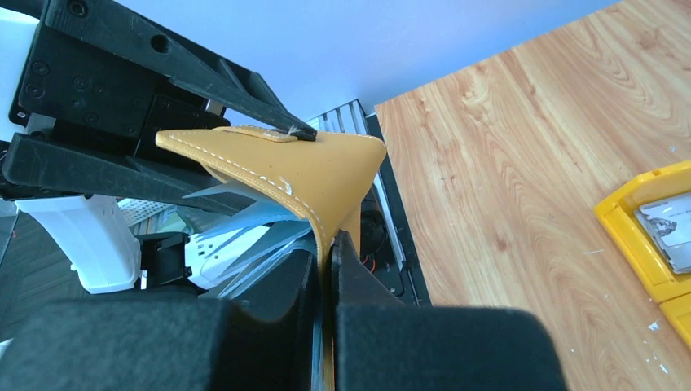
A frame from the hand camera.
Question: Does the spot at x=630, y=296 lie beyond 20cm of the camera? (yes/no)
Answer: Yes

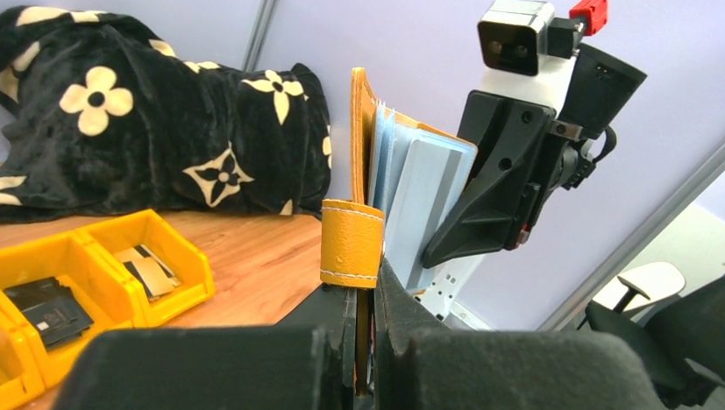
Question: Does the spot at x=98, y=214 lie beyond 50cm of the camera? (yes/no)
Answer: Yes

